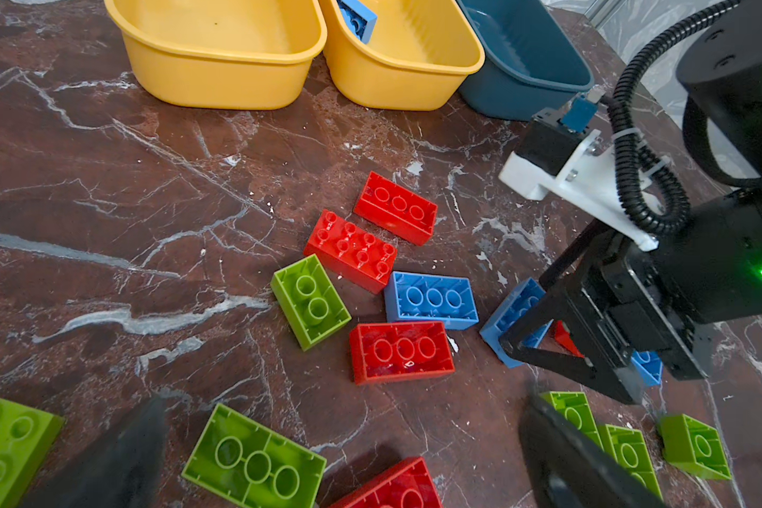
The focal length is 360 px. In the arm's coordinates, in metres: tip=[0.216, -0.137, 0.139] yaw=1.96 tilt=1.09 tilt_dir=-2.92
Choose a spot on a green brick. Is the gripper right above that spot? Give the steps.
Green brick: pixel (255, 467)
Going straight down, the gripper lands at: (268, 450)
Offset right in the image ≈ -0.005 m
Offset up in the image ≈ -0.007 m
Image right, in the arm's axes = (cos(yaw), sin(yaw)) = (cos(1.96), sin(1.96)) = (-0.379, 0.925)
Image up, in the arm's axes = (-sin(yaw), cos(yaw)) = (-0.925, -0.379)
Move = offset right × image right + offset up × image up = -0.005 × (-0.379, 0.925) + (-0.007) × (-0.925, -0.379) = (0.008, -0.002) m
Goal = tip + move = (0.216, -0.137) + (0.008, -0.002) = (0.224, -0.139) m
Distance to move = √(0.008² + (-0.002)²) = 0.008 m
Lined up (within 0.02 m)? 0.008 < 0.02, so yes
